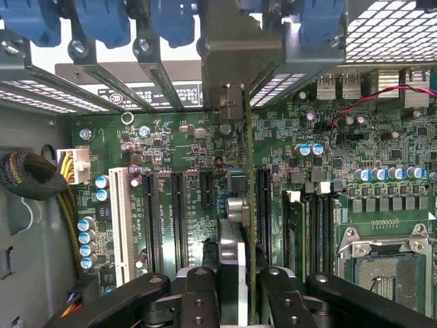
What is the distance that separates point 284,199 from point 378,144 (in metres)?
0.08

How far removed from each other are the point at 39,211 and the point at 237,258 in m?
0.12

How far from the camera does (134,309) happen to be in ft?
0.28

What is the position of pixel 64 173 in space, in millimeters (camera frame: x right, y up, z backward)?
(-93, -4, -161)

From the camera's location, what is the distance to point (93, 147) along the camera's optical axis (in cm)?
19.1

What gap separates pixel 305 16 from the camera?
7.4 centimetres

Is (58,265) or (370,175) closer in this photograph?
(58,265)

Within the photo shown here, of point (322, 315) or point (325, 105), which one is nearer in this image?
point (322, 315)

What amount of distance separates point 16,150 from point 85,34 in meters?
0.10

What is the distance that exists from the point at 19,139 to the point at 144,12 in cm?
11.8

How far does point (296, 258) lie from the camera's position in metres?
0.19

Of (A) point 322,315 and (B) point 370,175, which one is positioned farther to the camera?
(B) point 370,175

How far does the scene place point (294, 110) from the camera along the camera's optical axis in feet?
0.65

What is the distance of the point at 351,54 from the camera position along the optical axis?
143mm

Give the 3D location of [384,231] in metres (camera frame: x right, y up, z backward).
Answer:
(0.128, -0.050, -0.205)

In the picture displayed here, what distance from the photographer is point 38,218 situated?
0.499 ft

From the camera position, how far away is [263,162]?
19.8cm
